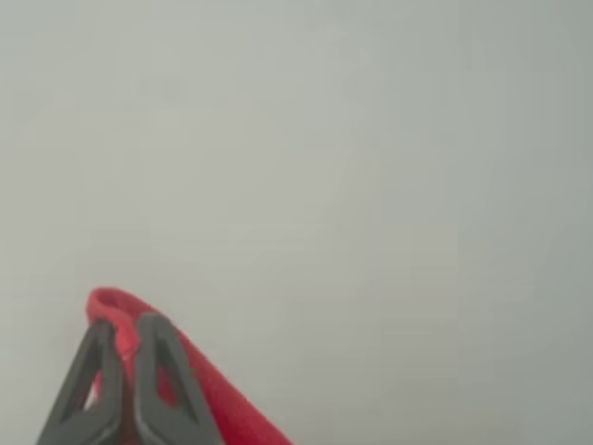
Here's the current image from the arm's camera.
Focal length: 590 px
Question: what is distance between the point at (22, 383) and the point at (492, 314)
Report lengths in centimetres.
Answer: roughly 30.2 centimeters

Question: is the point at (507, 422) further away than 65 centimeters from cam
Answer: nope

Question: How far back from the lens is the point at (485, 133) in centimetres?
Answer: roughly 31.3 centimeters

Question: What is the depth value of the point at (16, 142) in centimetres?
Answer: roughly 32.0 centimeters

